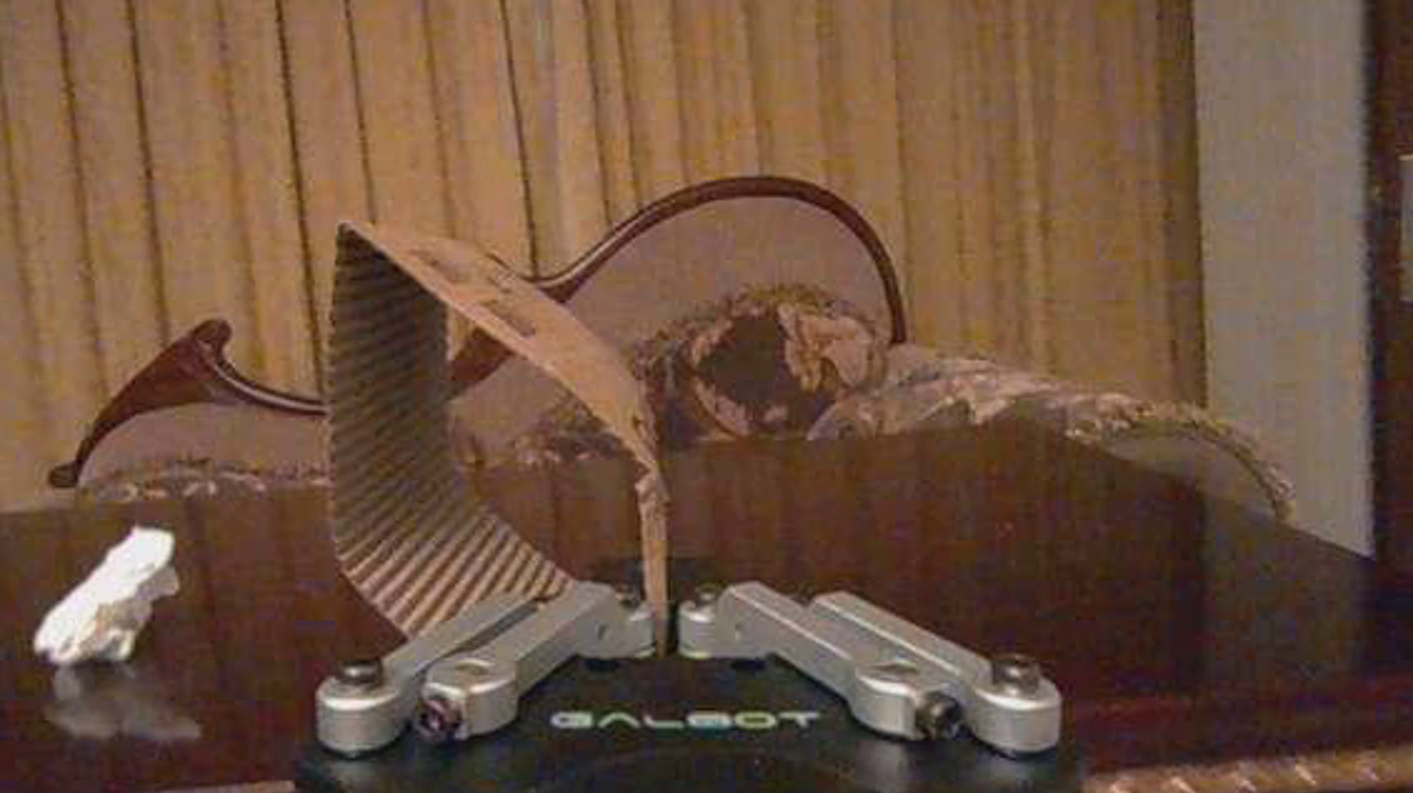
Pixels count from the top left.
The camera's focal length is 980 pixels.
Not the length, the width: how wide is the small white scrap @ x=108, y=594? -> about 3.6 centimetres
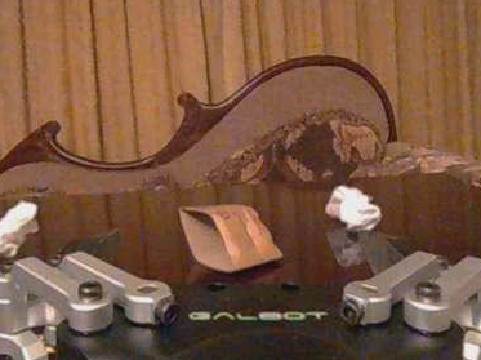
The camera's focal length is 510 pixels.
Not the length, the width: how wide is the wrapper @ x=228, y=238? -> about 8.1 centimetres
